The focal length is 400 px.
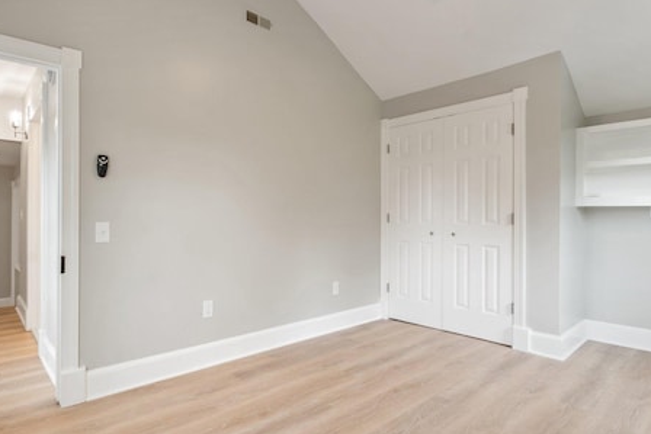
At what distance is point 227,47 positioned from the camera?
326 centimetres

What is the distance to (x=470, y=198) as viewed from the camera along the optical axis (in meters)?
4.03

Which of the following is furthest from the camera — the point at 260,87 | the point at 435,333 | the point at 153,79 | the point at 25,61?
the point at 435,333

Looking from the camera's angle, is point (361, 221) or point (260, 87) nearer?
point (260, 87)

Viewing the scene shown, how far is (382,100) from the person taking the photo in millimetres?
4753

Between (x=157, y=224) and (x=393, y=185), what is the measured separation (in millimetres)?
2720

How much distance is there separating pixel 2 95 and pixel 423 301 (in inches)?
199

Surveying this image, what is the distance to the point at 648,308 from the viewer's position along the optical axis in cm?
388

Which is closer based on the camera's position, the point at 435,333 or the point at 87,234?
the point at 87,234

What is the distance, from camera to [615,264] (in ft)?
13.3

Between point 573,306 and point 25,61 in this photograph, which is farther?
point 573,306

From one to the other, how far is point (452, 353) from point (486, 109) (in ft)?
7.42

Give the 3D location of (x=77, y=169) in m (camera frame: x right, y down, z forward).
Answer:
(-1.60, -0.31, 2.46)

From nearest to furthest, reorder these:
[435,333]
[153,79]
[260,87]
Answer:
[153,79]
[260,87]
[435,333]

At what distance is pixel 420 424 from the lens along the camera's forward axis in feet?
7.85

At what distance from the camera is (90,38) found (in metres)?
2.53

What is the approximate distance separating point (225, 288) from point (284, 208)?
0.92 m

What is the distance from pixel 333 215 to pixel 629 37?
2789mm

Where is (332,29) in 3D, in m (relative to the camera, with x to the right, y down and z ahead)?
(0.05, -1.90, 4.08)

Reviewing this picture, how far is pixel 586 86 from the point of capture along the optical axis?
3810 mm

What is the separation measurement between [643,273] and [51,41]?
16.8 feet

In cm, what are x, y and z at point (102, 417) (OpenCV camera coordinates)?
(-134, 120, 231)

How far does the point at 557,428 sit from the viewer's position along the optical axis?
241 cm
